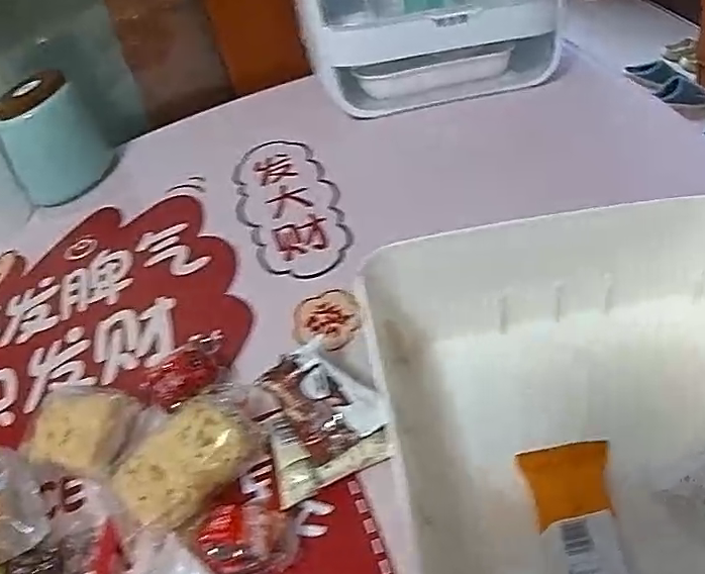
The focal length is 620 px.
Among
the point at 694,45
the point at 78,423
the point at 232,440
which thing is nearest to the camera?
the point at 232,440

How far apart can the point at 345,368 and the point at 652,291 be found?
8.57 inches

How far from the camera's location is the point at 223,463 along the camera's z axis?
0.341 meters

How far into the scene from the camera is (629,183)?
50.3 centimetres

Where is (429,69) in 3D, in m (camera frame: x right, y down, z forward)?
(0.074, -0.223, 0.601)

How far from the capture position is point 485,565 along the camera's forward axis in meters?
0.298

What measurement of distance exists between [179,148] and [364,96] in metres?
0.215

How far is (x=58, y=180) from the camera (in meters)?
0.636

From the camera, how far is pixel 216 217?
56.4 centimetres

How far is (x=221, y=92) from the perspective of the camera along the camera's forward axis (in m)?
0.774

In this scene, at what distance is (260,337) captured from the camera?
0.447 meters

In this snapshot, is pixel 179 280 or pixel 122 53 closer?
pixel 179 280

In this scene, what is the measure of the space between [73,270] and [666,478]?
531mm

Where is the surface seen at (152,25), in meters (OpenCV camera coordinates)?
(-0.244, -0.333, 0.695)

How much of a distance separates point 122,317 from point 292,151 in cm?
24.2

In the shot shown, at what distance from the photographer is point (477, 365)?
15.37 inches

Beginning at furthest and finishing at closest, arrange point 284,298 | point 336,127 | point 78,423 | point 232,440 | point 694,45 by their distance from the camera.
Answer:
point 694,45, point 336,127, point 284,298, point 78,423, point 232,440

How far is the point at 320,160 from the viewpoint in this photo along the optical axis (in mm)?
599

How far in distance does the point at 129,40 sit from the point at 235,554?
2.119ft

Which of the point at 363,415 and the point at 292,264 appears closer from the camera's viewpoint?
the point at 363,415

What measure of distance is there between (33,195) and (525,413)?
1.914 feet

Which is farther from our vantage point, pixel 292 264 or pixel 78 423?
pixel 292 264

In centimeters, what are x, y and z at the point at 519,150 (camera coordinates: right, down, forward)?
(15.2, -13.2, 55.8)
